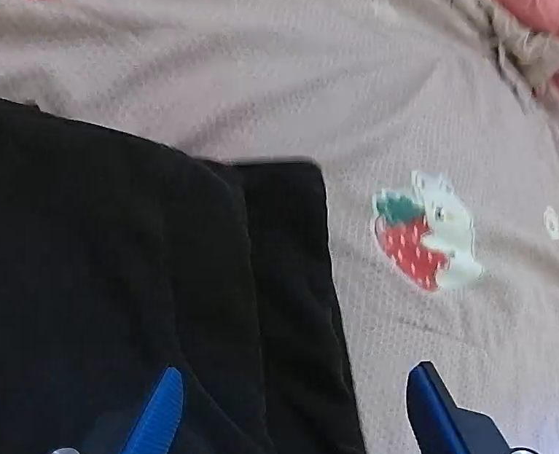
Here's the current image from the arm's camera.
(1) Give the depth of the point at <357, 57> relative to the camera. (in centimetres)
Solution: ~31.5 cm
(2) Give the depth of the point at <11, 378> relative to the camera. (in centimetres)
Solution: ~12.7 cm
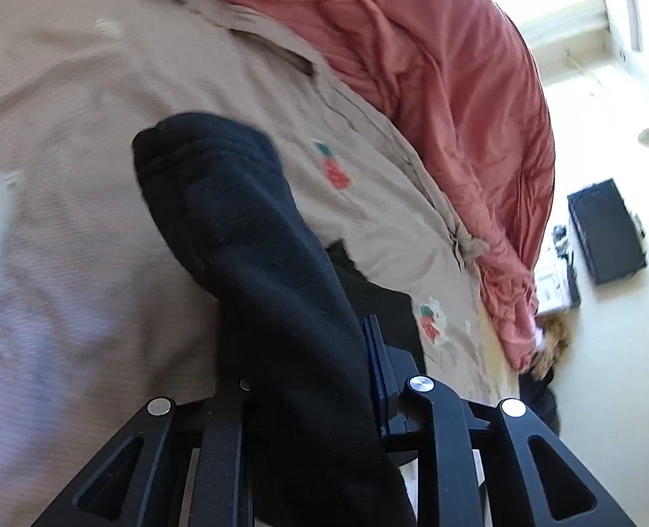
(3) Give the depth of the point at <513, 120> relative to the camera. (in centimetres)
Solution: ~62.7 cm
(4) Give the depth of the point at <304, 496> relative to the camera. (in centimetres)
Solution: ~6.2 cm
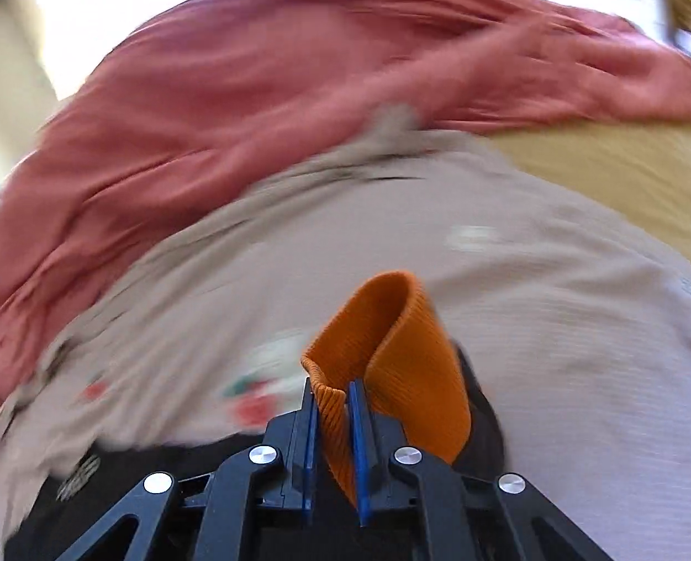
(5) Give the depth of the point at <147, 146> relative to the camera. (in centimetres)
Solution: ~47.2 cm
(6) Give the depth of the point at <270, 385> relative to the camera. (in centimetres)
Solution: ~24.9 cm
